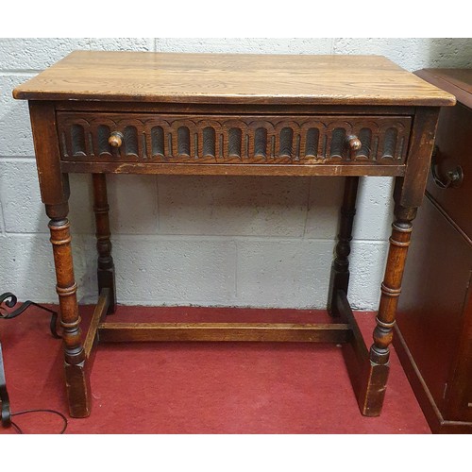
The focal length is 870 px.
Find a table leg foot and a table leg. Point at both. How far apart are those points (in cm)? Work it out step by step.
Table leg foot: at (77, 390), depth ≈ 175.9 cm
Table leg: at (387, 313), depth ≈ 172.4 cm
Difference across the image ≈ 63.9 cm
Depth difference = 175.9 - 172.4 = 3.5 cm
Total distance = sqrt(difference across the image^2 + depth difference^2) = sqrt(63.9^2 + 3.5^2) = 64.0 cm
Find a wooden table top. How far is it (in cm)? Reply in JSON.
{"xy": [232, 81], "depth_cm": 160.0}
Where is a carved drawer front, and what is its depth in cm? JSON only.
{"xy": [233, 140], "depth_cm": 157.3}
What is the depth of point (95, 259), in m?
2.132
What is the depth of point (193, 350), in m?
2.003
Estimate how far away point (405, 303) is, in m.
2.006
